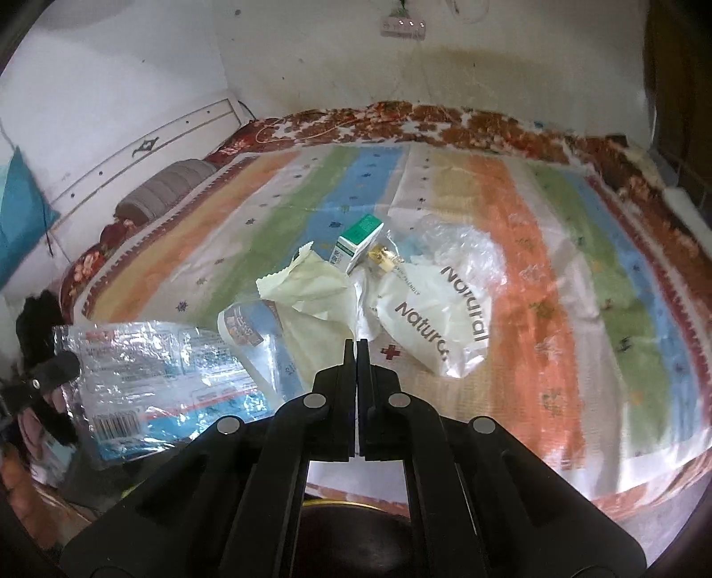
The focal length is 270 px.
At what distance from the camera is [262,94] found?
1142 mm

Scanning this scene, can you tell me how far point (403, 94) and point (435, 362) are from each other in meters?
1.146

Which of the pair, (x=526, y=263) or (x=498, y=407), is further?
(x=526, y=263)

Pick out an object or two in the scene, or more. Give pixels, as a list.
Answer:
- clear wrapper (151, 378)

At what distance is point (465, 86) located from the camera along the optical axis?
0.842 meters

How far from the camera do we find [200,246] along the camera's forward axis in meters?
0.507

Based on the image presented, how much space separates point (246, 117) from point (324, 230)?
1244 mm

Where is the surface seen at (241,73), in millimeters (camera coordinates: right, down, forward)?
(-600, -1120, 1062)

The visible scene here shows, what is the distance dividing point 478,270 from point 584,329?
0.601ft

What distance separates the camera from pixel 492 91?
0.807 meters

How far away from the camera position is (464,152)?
2.375 ft

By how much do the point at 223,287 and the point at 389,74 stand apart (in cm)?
109.4

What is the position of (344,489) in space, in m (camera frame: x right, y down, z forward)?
(-0.008, 0.191, 0.198)

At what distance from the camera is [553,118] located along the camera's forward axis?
759 mm

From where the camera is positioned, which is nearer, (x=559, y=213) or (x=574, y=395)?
(x=574, y=395)

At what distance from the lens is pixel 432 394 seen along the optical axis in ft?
0.803

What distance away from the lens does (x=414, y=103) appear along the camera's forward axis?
97.8 centimetres

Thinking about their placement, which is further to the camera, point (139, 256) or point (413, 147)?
point (413, 147)
